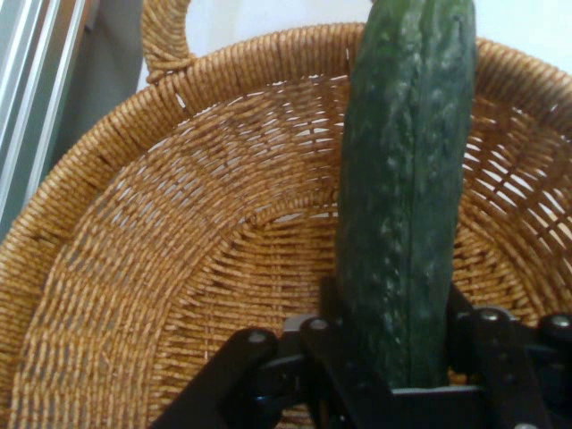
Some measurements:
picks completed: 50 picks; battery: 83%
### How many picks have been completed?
50 picks

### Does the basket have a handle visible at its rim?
Yes, part of a handle can be seen at the rim.

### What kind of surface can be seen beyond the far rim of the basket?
A plain white or very pale surface is visible beyond the rim.

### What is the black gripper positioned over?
a woven basket

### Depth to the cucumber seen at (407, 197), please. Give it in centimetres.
14.7 cm

